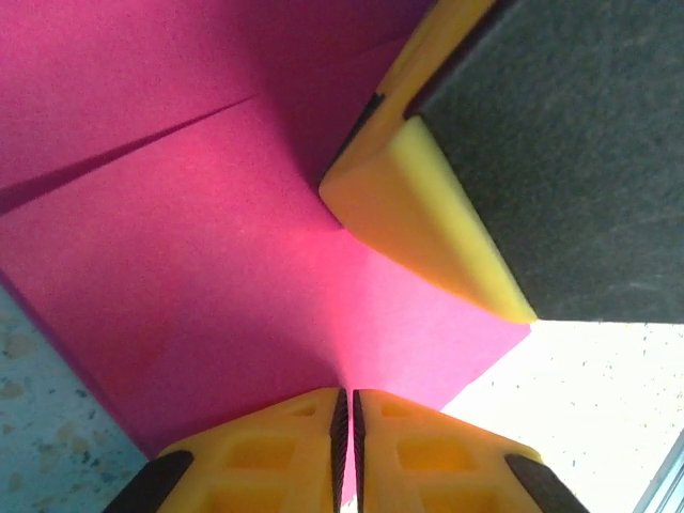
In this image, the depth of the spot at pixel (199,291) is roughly 0.072 m.
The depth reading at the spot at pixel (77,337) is 0.063 m.
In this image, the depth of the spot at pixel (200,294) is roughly 0.073 m.
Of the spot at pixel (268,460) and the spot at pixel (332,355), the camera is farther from the spot at pixel (332,355).
